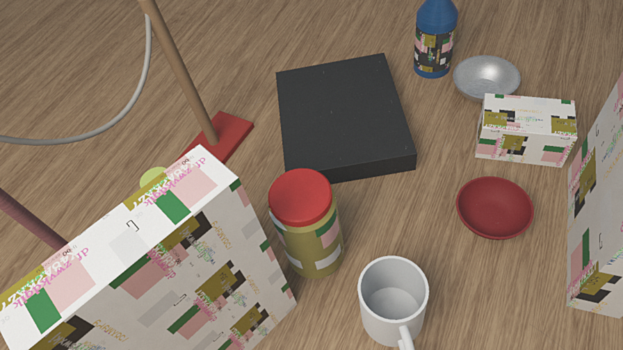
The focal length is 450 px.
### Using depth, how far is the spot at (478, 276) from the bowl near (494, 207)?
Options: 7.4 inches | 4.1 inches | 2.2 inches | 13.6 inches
4.1 inches

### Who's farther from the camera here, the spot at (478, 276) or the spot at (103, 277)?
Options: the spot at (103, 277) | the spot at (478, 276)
the spot at (478, 276)

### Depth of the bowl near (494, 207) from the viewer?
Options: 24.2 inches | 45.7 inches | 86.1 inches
24.2 inches

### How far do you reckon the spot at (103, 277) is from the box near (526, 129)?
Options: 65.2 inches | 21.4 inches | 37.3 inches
21.4 inches

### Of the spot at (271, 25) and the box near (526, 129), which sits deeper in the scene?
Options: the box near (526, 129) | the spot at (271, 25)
the spot at (271, 25)

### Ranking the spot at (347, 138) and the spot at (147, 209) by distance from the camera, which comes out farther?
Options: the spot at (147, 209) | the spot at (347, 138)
the spot at (347, 138)

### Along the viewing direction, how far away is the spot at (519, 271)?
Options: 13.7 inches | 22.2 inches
22.2 inches

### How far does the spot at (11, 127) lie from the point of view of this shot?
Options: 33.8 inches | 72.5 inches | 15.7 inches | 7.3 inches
33.8 inches

